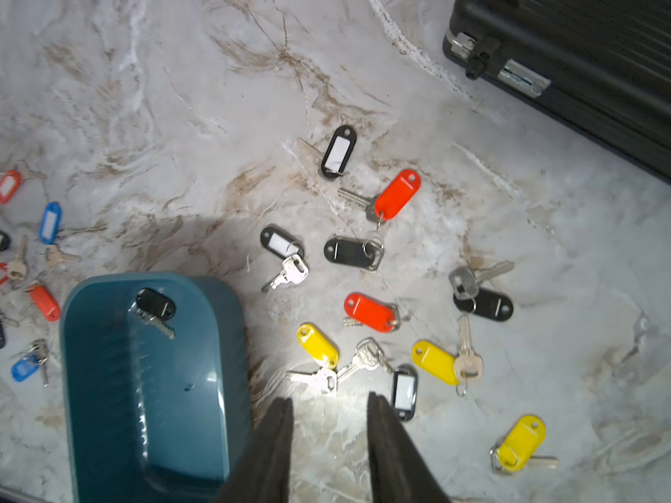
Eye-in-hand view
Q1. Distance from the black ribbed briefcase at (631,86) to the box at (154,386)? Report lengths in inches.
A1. 18.5 inches.

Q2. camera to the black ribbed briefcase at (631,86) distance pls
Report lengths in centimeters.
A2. 17.4 centimeters.

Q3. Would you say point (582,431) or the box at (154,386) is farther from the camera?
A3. The box at (154,386).

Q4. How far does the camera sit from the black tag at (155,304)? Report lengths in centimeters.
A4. 30.5 centimeters.

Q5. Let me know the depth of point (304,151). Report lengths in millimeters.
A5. 274 millimeters.

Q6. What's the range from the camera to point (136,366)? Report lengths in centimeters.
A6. 31.4 centimeters.

